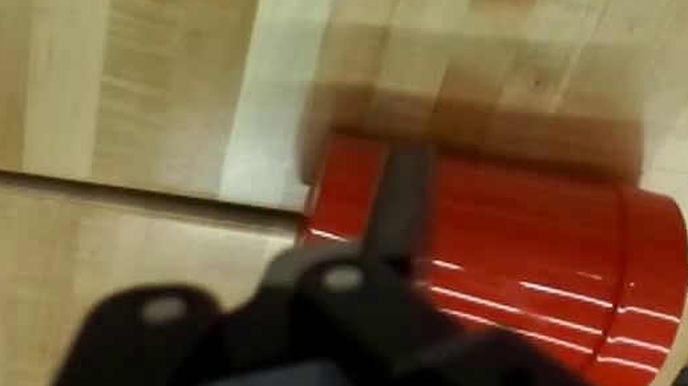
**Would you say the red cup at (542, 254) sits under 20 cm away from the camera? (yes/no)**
no

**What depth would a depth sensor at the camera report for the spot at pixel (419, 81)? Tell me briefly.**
Close to 40.5 cm.

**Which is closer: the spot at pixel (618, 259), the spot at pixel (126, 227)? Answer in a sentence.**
Pretty sure it's the spot at pixel (618, 259).

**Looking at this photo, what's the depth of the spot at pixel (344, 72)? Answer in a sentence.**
Its depth is about 40.1 cm.

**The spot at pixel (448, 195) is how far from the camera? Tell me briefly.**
Roughly 37.8 cm from the viewpoint.

